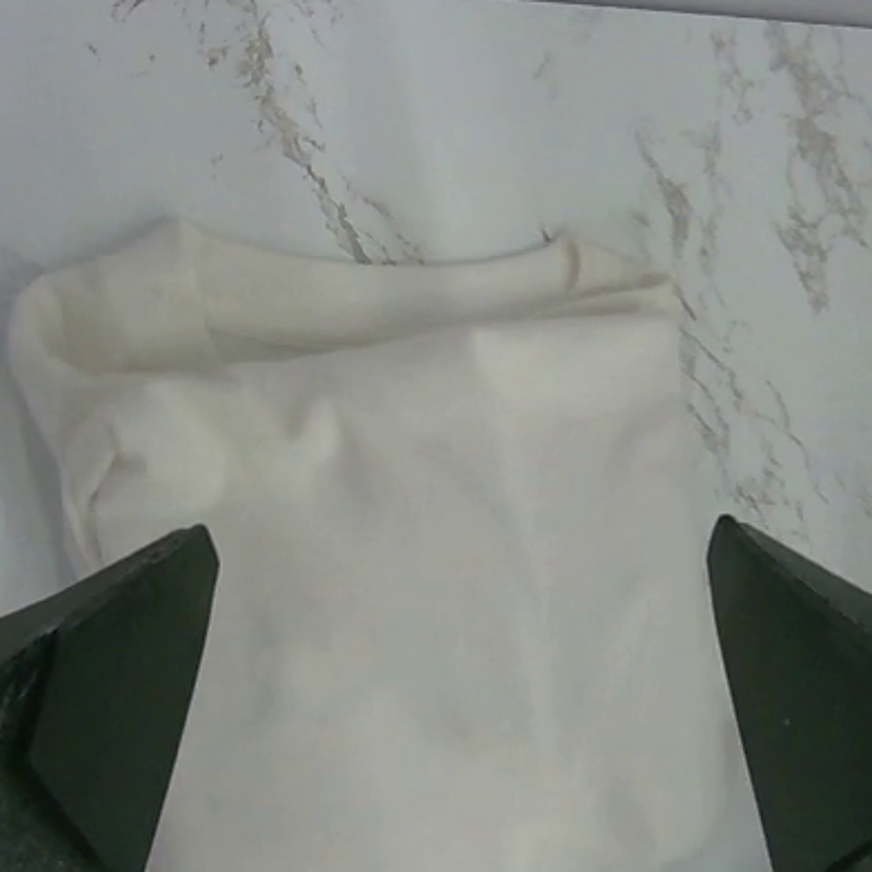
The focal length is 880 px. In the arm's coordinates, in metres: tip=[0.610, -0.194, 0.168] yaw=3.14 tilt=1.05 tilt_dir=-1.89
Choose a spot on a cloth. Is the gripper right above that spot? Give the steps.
Cloth: at (461, 717)
Spot straight below the gripper: (256, 534)
Gap right in the image ≈ 0.065 m
Gap up in the image ≈ -0.059 m
Image right, in the arm's axes = (cos(yaw), sin(yaw)) = (cos(3.14), sin(3.14)) = (-1.000, 0.002)
Image up, in the arm's axes = (-sin(yaw), cos(yaw)) = (-0.002, -1.000)
Move = gap right × image right + gap up × image up = 0.065 × (-1.000, 0.002) + (-0.059) × (-0.002, -1.000) = (-0.065, 0.059) m
New position = tip + move = (0.610, -0.194) + (-0.065, 0.059) = (0.545, -0.135) m
Distance to move = √((-0.065)² + 0.059²) = 0.088 m
Lined up (within 0.02 m)? 0.088 ≥ 0.02, so no
